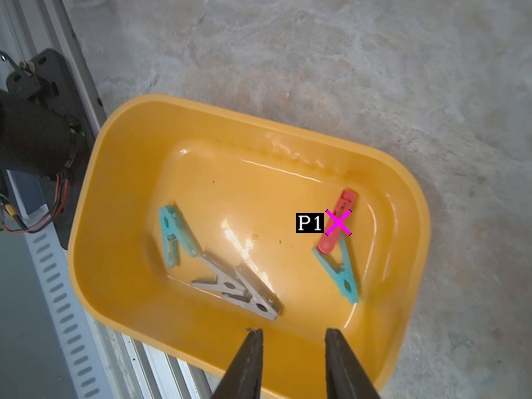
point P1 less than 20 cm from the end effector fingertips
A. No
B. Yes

B.

